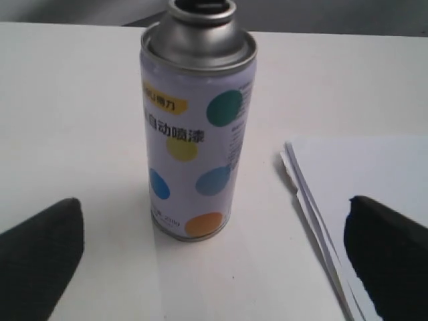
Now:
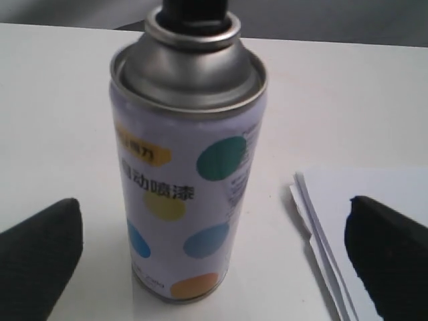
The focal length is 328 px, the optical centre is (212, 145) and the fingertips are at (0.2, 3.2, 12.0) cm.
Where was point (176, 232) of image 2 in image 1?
[191, 171]
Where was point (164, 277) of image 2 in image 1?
[180, 215]
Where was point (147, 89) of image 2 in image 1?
[169, 55]
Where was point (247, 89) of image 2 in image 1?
[241, 56]
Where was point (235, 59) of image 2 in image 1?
[232, 31]
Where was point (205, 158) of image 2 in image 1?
[212, 107]
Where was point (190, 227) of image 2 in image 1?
[201, 167]
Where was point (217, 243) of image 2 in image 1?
[222, 183]
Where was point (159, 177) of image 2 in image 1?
[178, 124]
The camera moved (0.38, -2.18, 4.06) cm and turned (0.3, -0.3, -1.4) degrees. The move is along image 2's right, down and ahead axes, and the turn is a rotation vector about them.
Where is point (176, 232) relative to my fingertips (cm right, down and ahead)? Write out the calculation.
Same point in image 1: (191, 171)
Lens distortion: small
With the camera's turn undone = (191, 171) rotated by (-0.3, 0.3, 1.4) degrees = (192, 172)
Parallax in y = 172 - 232 = -60 px
Pixels from centre = 172 - 145 = 27 px
Depth = (focal length * move down - pixels from centre * move ahead) / parallax = (328 * (-2.18) - 27 * 4.06) / (-60) = (-715.04 - 109.62) / (-60) = -824.66 / (-60) = 13.7 cm
Right of the camera = (x - centre x) * depth / focal length = (176 - 212) * 13.7 / 328 = -1.5 cm
Down from the camera = (y - centre y) * depth / focal length = (232 - 145) * 13.7 / 328 = 3.6 cm
From the fingertips = (right, down, depth) - fingertips = (-1.5, 3.6, 13.7) - (0.2, 3.2, 12.0) = (-1.7, 0.4, 1.7) cm
Would the fingertips close on that exact spot? no
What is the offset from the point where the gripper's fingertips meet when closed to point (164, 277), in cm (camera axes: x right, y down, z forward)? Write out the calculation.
Same point in image 1: (180, 215)
Lens distortion: small
With the camera's turn undone = (180, 215) rotated by (-0.3, 0.3, 1.4) degrees = (180, 216)
Parallax in y = 216 - 277 = -61 px
Pixels from centre = 216 - 145 = 71 px
Depth = (focal length * move down - pixels from centre * move ahead) / parallax = (328 * (-2.18) - 71 * 4.06) / (-61) = (-715.04 - 288.26) / (-61) = -1003.3 / (-61) = 16.4 cm
Right of the camera = (x - centre x) * depth / focal length = (164 - 212) * 16.4 / 328 = -2.4 cm
Down from the camera = (y - centre y) * depth / focal length = (277 - 145) * 16.4 / 328 = 6.6 cm
From the fingertips = (right, down, depth) - fingertips = (-2.4, 6.6, 16.4) - (0.2, 3.2, 12.0) = (-2.6, 3.4, 4.4) cm
Would the fingertips close on that exact spot? no
